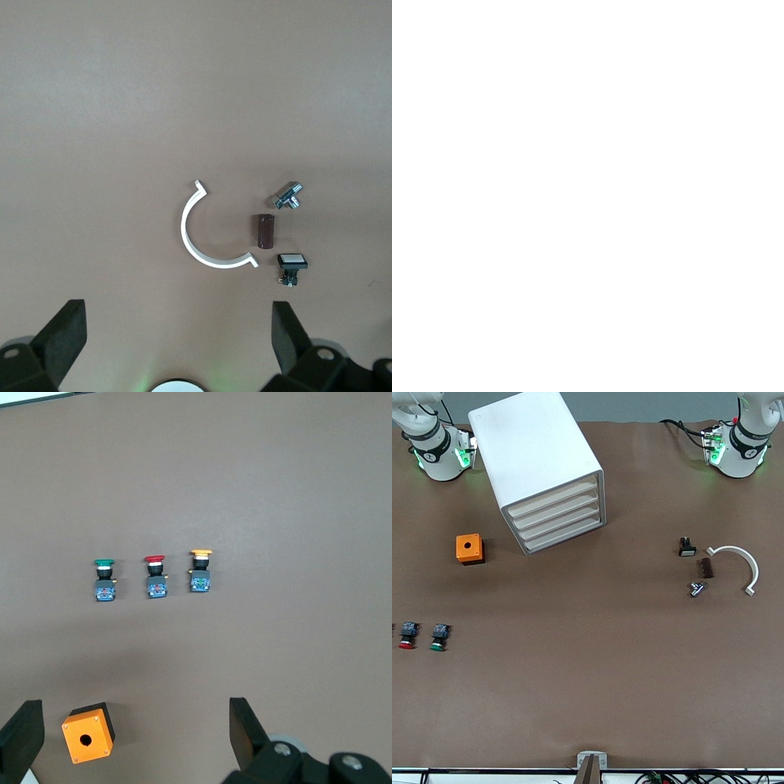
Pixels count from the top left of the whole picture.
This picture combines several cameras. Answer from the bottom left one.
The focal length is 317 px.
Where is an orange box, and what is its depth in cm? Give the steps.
Pixel: (88, 733)
Opposite edges: (64, 739), (111, 728)
Apparent span = √((111 - 64)² + (739 - 728)²) = 48 px
Actual span ≈ 8.7 cm
Depth = focal length · actual span / apparent span = 317 · 8.7 / 48 = 57.5 cm
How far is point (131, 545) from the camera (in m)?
0.614
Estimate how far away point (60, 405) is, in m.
0.601
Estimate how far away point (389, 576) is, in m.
0.596
